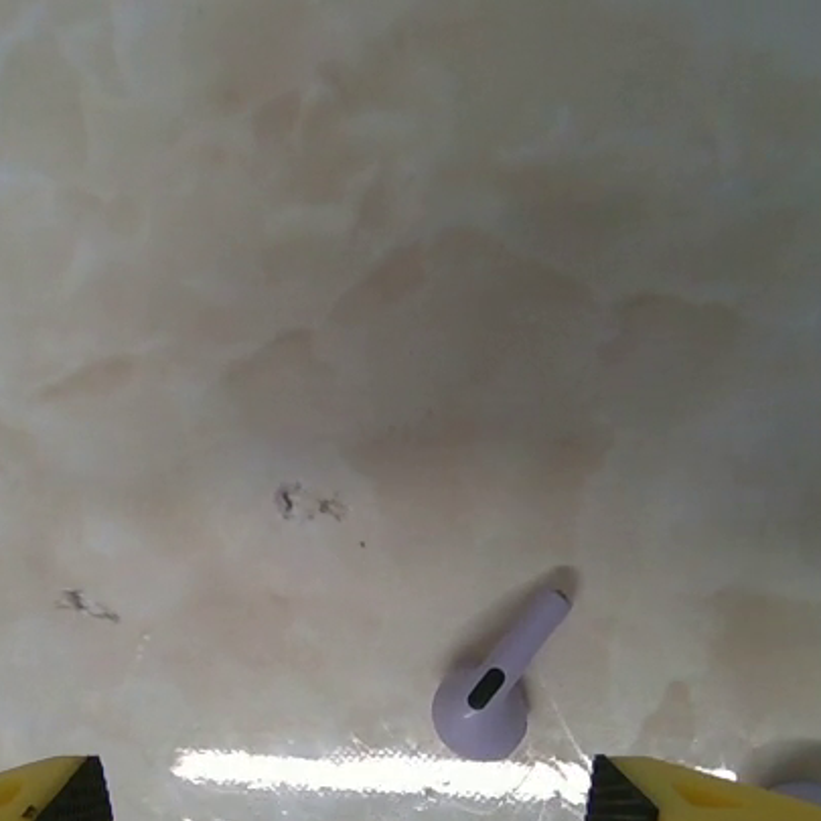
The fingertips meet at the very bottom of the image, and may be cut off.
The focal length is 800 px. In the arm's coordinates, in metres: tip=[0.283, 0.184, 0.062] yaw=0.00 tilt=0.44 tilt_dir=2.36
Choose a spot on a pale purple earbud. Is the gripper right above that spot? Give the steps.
Pale purple earbud: pixel (499, 682)
Spot straight below the gripper: (442, 648)
Gap right in the picture ≈ 0.012 m
Gap up in the picture ≈ -0.001 m
Picture right, in the arm's axes = (cos(yaw), sin(yaw)) = (cos(0.00), sin(0.00)) = (1.000, 0.000)
Picture up, in the arm's axes = (-sin(yaw), cos(yaw)) = (0.000, 1.000)
Move = gap right · picture right + gap up · picture up = 0.012 · (1.000, 0.000) + (-0.001) · (0.000, 1.000) = (0.012, -0.001) m
Goal = tip + move = (0.283, 0.184) + (0.012, -0.001) = (0.295, 0.183) m
Distance to move = √(0.012² + (-0.001)²) = 0.012 m
Lined up (within 0.02 m)? 0.012 < 0.02, so yes
